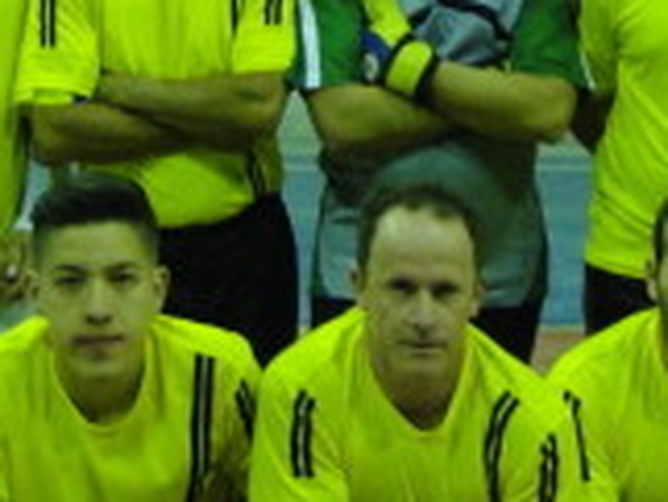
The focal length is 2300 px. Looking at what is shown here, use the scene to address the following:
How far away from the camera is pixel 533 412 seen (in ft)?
12.8

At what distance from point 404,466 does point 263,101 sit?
0.84m

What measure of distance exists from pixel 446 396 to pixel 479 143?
2.35 feet

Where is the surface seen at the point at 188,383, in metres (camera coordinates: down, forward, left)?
(0.23, 4.00, 0.25)

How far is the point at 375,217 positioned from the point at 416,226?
11cm

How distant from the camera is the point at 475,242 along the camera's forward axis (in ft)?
12.8

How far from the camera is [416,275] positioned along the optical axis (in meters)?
3.79

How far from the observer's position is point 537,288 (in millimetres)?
4612

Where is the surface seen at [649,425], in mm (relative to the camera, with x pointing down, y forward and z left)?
(304, 4006, -550)

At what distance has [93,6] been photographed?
4.38m

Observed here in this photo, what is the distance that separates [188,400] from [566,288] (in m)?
5.94

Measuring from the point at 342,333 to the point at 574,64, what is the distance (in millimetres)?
827

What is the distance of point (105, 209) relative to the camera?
152 inches

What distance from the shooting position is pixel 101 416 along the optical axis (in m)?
4.00

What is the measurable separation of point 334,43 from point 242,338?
595mm

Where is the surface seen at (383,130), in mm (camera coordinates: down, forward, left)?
(-231, 4422, -96)

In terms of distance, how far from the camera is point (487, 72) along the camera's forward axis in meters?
4.36

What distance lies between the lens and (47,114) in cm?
429
